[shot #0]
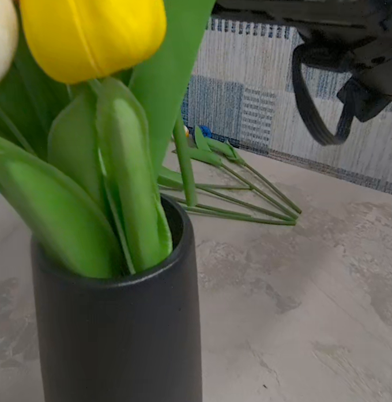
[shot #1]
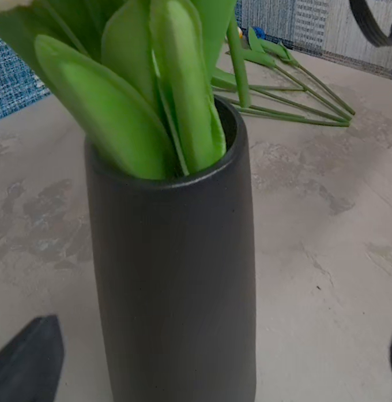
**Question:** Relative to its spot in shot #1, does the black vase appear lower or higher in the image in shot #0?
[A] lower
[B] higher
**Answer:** [A]

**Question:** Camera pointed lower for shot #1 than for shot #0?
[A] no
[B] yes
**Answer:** [B]

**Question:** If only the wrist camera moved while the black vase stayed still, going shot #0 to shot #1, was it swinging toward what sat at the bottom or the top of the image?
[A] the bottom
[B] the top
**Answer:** [A]

